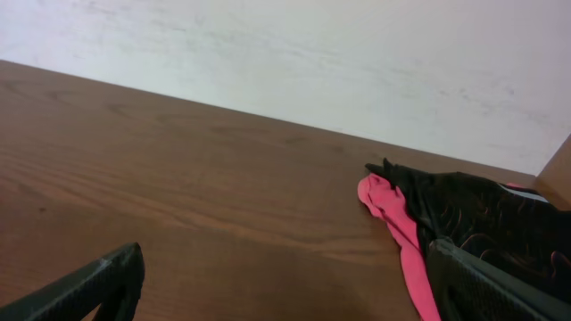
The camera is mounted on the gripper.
The separation between the fingertips and the cloth at column 384, row 200 measures 0.334 m.
The black garment at column 508, row 227 is located 0.440 m from the end effector's fingertips.
